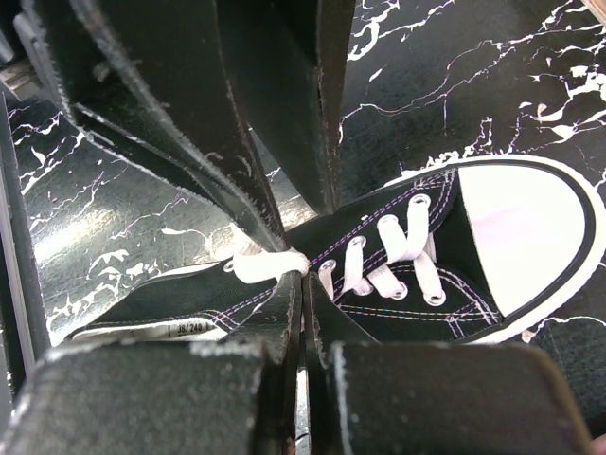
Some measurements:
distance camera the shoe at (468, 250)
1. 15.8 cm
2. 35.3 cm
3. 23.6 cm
1

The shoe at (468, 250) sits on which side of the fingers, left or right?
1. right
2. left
1

